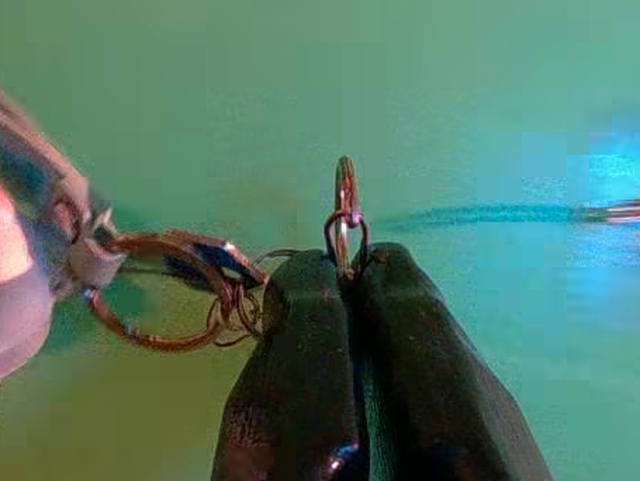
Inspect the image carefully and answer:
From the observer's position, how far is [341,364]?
6.8cm

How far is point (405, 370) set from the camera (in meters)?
0.067

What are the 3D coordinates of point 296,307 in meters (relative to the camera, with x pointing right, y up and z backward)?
(-0.003, -0.009, -0.078)

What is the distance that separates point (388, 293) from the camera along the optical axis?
0.081 m

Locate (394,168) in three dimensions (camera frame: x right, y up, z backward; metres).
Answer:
(0.016, 0.016, -0.127)

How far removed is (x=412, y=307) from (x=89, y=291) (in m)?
0.061

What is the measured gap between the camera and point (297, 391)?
0.209 feet

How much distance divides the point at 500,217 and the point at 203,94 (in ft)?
0.234

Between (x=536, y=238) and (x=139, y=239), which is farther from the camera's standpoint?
(x=536, y=238)

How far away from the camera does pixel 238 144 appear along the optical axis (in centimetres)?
12.0

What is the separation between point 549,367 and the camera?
13.2 centimetres

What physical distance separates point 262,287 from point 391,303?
0.127 feet

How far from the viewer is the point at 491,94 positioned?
0.133 meters

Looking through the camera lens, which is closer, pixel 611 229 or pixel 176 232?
pixel 176 232

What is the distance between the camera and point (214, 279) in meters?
0.111

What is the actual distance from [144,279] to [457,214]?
0.227 ft

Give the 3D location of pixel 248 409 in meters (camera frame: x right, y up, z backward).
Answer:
(-0.008, -0.019, -0.064)

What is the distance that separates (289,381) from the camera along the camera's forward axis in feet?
0.213

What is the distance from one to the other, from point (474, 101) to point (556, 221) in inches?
1.32
